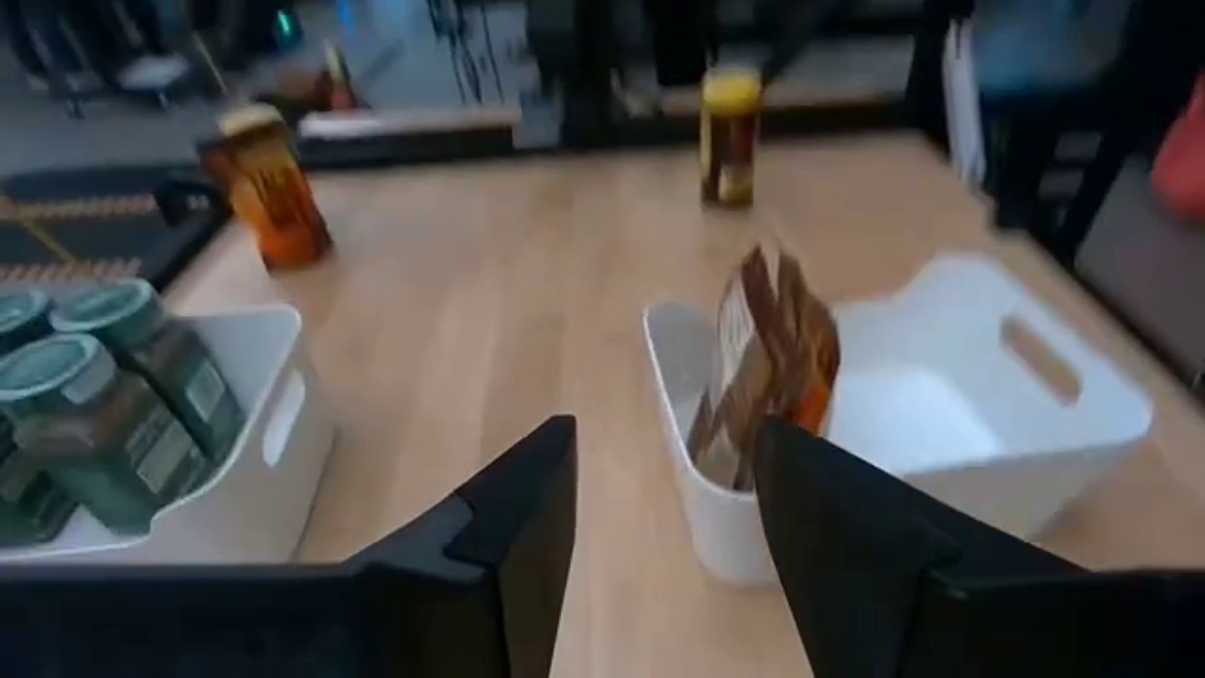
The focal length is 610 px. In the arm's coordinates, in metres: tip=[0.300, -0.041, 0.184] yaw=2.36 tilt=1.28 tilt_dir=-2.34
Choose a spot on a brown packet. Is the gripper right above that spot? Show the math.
Brown packet: pixel (776, 360)
Where the gripper would land: below the image
Error right in the image ≈ 0.053 m
Error up in the image ≈ 0.116 m
Image right, in the arm's axes = (cos(yaw), sin(yaw)) = (cos(2.36), sin(2.36)) = (-0.710, 0.704)
Image up, in the arm's axes = (-sin(yaw), cos(yaw)) = (-0.704, -0.710)
Move = error right × image right + error up × image up = 0.053 × (-0.710, 0.704) + 0.116 × (-0.704, -0.710) = (-0.119, -0.045) m
Target = tip + move = (0.300, -0.041) + (-0.119, -0.045) = (0.181, -0.086) m
Length of the move = √((-0.119)² + (-0.045)²) = 0.127 m
Lined up (within 0.02 m)? 0.127 ≥ 0.02, so no
